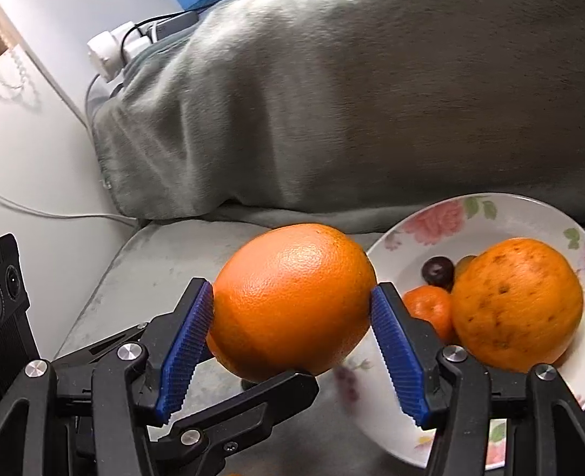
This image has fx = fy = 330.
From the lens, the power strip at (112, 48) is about 29 cm away.
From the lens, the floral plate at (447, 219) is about 22 cm away.
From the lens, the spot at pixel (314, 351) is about 12 cm away.
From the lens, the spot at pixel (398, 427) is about 15 cm away.
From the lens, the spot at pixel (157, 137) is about 32 cm away.
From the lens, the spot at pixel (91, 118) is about 44 cm away.
